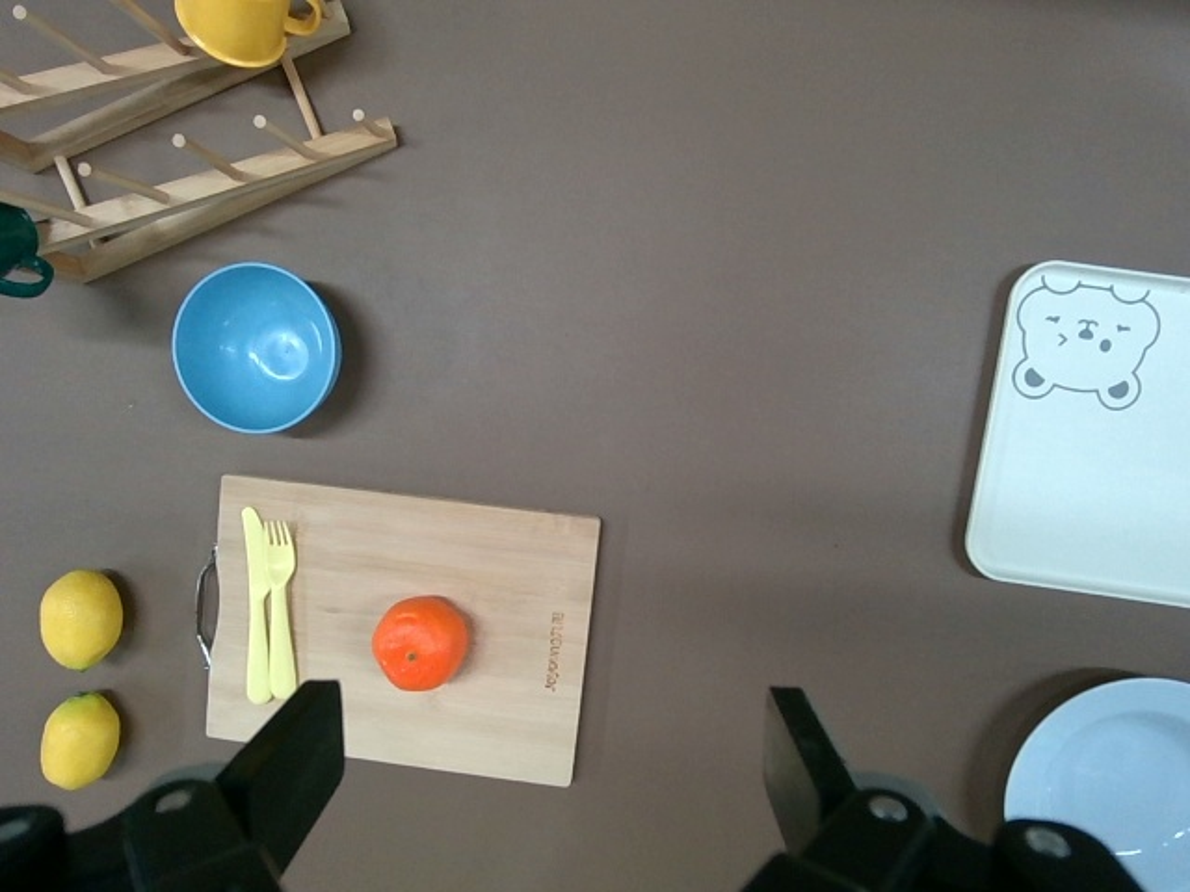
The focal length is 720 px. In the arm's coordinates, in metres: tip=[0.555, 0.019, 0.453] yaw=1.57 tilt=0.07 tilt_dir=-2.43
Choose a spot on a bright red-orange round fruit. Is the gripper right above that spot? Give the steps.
Bright red-orange round fruit: pixel (419, 640)
Where the gripper would land: (613, 506)
Error right in the image ≈ -0.152 m
Error up in the image ≈ -0.095 m
Image right, in the arm's axes = (cos(yaw), sin(yaw)) = (cos(1.57), sin(1.57)) = (0.001, 1.000)
Image up, in the arm's axes = (-sin(yaw), cos(yaw)) = (-1.000, 0.001)
Move = error right · image right + error up · image up = -0.152 · (0.001, 1.000) + (-0.095) · (-1.000, 0.001) = (0.095, -0.152) m
Target = tip + move = (0.555, 0.019) + (0.095, -0.152) = (0.650, -0.133) m
Length of the move = √(0.095² + (-0.152)²) = 0.179 m
Lined up (within 0.02 m)? 0.179 ≥ 0.02, so no
